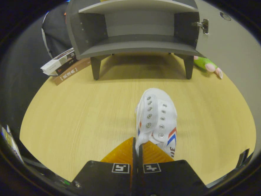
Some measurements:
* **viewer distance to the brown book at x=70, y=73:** 0.36 meters
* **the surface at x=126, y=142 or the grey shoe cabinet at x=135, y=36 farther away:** the grey shoe cabinet at x=135, y=36
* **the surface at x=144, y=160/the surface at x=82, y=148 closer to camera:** the surface at x=144, y=160
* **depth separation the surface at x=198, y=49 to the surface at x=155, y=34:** 0.19 meters
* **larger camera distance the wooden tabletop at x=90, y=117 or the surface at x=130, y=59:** the surface at x=130, y=59
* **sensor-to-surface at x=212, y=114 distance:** 0.18 meters
